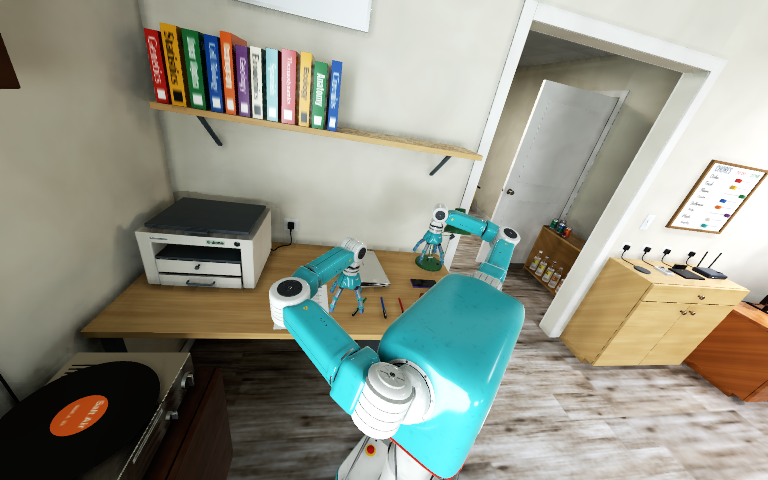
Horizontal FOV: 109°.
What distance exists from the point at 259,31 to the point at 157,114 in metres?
0.597

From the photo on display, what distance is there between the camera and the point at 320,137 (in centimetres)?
139.9

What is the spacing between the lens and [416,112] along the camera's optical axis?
1409 mm

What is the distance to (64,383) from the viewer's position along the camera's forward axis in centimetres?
71.1

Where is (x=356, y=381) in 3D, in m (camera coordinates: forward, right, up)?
(0.479, -0.048, -0.247)

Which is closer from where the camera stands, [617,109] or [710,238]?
[710,238]

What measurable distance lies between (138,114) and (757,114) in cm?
338.7

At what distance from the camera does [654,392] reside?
2084 mm

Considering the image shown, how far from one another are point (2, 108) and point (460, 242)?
12.640ft

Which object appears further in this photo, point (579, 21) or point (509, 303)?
point (579, 21)

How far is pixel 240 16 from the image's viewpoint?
3.726 feet

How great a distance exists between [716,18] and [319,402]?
2.944 metres

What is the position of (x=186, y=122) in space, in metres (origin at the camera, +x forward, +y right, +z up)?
(1.284, -0.925, 0.551)

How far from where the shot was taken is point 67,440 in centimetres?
61.1

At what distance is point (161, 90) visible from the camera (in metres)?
1.031

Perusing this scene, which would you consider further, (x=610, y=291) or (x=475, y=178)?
(x=610, y=291)

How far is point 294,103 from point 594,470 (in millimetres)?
2416

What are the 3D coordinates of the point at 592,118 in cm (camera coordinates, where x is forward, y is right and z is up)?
(284.1, 216.2, 126.0)

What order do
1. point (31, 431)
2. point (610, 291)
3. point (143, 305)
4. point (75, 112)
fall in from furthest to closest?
point (610, 291)
point (143, 305)
point (75, 112)
point (31, 431)

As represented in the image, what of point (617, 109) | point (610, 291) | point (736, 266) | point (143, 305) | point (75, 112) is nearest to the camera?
point (75, 112)

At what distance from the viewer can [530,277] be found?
336.0cm

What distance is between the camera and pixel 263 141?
4.493 ft

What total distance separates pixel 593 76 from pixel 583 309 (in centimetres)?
267.9
